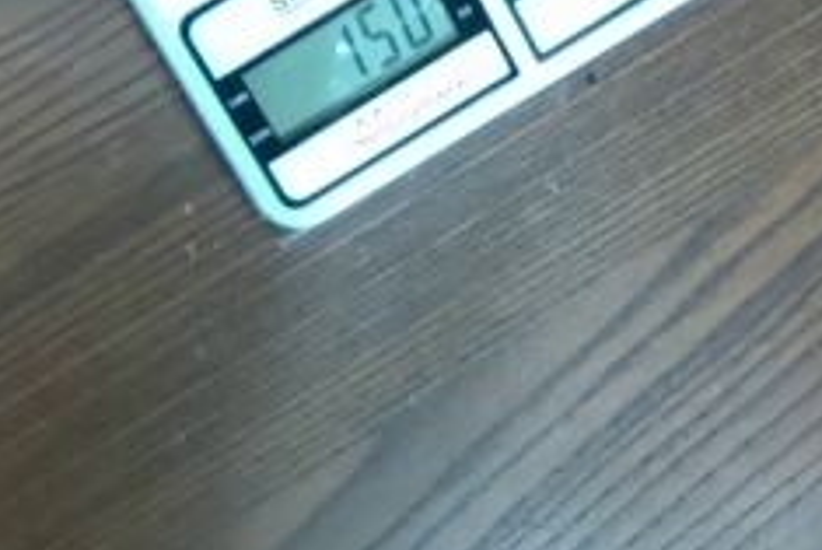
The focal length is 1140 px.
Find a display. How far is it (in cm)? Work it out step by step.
Location: (362, 50)
Edges: (260, 110), (443, 0)
Size in the image = sqrt((443 - 260)^2 + (110 - 0)^2) = 214 px
True size ≈ 5.4 cm
Depth = focal length * true size / size in the image = 1140 * 5.4 / 214 = 28.8 cm
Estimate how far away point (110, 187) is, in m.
0.301
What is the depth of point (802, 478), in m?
0.323
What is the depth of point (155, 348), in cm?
30.7
